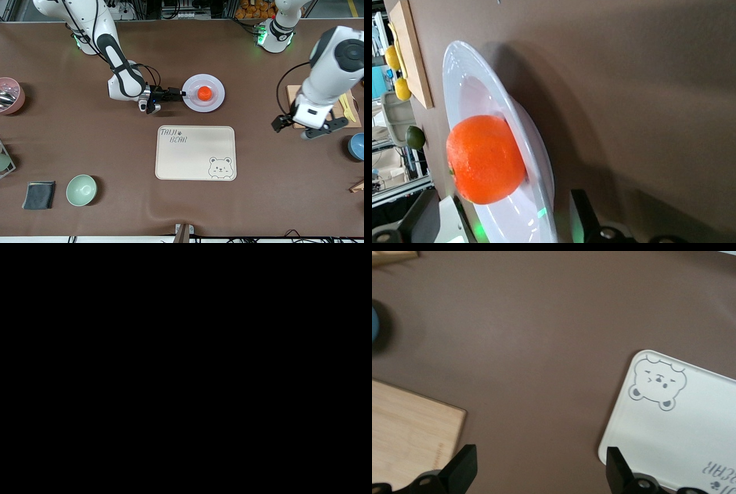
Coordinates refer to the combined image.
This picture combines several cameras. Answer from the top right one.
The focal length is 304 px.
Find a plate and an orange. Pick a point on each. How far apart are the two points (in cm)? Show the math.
Plate: at (530, 214), depth ≈ 26.2 cm
Orange: at (484, 159), depth ≈ 23.4 cm
Offset in the image plane ≈ 6.5 cm
Depth offset = 26.2 − 23.4 = 2.8 cm
Straight-line distance = √(offset in the image plane² + depth offset²) = √(6.5² + 2.8²) = 7.1 cm
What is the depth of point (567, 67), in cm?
17.6
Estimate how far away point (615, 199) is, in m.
0.166
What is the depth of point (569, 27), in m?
0.165
